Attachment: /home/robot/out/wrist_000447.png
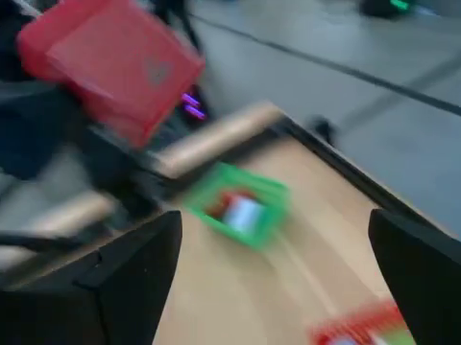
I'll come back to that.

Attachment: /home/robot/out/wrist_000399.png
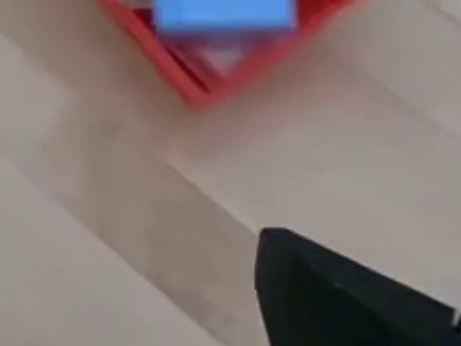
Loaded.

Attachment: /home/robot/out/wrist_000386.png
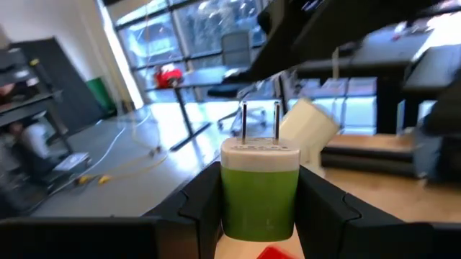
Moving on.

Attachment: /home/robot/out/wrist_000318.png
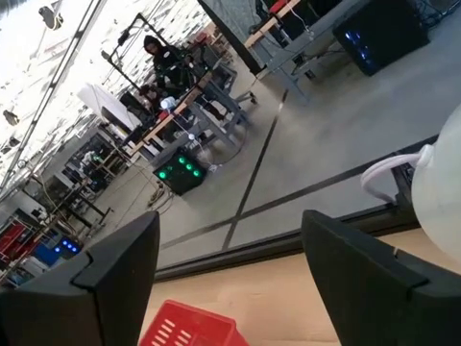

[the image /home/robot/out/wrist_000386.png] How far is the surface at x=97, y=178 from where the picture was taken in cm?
Looks like 263.0 cm.
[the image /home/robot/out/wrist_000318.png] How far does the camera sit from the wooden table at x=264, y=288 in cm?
Approximately 36.8 cm.
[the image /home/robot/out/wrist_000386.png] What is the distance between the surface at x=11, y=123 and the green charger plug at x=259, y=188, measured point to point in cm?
Estimated: 338.4 cm.
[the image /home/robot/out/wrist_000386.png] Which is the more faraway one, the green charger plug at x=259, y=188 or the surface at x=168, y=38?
The farther one is the surface at x=168, y=38.
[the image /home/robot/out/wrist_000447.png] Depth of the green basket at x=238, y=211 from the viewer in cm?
The green basket at x=238, y=211 sits about 52.3 cm away.
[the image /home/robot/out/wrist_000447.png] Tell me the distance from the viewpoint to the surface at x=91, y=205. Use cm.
Approximately 76.2 cm.
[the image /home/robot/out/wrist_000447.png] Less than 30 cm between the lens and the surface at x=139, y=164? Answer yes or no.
No
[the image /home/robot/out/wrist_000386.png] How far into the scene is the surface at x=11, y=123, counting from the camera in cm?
The depth is 247.7 cm.
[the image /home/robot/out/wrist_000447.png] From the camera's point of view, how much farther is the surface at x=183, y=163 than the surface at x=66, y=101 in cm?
The surface at x=183, y=163 sits 59.5 cm further back.
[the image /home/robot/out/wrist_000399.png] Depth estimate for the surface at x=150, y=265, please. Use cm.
It's 31.0 cm away.
